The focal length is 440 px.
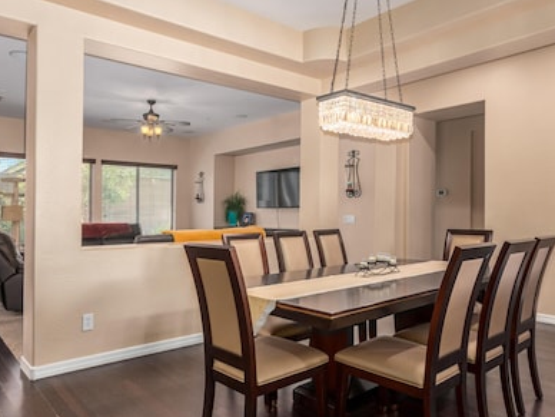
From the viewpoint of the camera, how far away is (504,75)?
4.96 m

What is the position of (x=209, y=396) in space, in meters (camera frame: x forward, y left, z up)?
(2.23, 0.35, -0.96)

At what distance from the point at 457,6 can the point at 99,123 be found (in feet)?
22.0

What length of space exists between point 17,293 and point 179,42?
3300 millimetres

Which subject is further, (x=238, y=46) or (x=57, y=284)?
(x=238, y=46)

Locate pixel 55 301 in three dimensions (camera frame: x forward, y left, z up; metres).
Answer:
(3.12, 1.64, -0.68)

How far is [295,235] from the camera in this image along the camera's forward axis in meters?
3.71

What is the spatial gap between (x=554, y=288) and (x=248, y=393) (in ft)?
12.8

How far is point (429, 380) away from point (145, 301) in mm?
2428

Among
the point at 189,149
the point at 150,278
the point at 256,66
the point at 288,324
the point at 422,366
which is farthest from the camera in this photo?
the point at 189,149

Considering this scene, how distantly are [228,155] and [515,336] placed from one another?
7.74m

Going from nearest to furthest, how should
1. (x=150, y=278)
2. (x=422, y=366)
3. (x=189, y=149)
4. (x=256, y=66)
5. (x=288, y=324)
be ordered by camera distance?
(x=422, y=366)
(x=288, y=324)
(x=150, y=278)
(x=256, y=66)
(x=189, y=149)

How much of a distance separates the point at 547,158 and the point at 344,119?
2768 millimetres

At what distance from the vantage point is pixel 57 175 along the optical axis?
123 inches

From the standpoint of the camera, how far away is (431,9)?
4126mm

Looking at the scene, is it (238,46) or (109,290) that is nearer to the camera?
(109,290)

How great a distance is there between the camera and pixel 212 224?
9753mm

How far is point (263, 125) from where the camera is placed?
843 centimetres

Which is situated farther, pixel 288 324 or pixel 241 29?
pixel 241 29

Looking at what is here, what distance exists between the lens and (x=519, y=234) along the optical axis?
4.84 metres

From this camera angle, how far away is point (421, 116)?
19.5 ft

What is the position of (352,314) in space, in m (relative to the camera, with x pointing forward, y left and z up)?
(2.07, -0.34, -0.49)

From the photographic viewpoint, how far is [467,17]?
3952 mm
